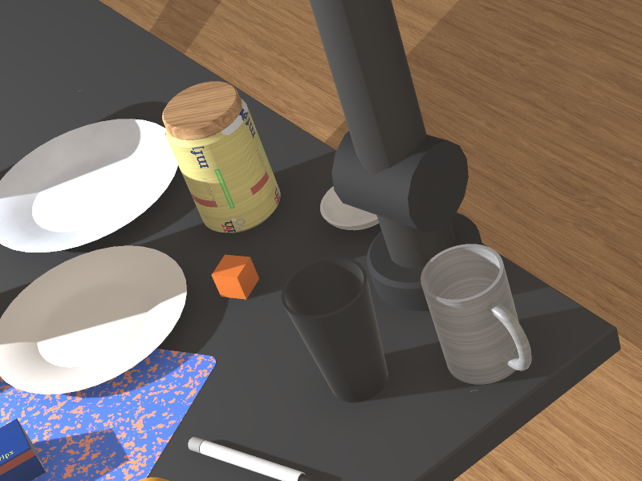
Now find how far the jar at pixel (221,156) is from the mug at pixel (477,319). 1.1 ft
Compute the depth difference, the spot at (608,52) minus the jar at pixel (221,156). 5.2 ft
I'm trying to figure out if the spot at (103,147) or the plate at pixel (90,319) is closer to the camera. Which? the plate at pixel (90,319)
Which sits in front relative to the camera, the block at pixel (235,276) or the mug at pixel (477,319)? the mug
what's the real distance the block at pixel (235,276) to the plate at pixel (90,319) 0.5 ft
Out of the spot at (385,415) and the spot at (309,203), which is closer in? the spot at (385,415)
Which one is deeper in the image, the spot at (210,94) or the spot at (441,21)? the spot at (441,21)
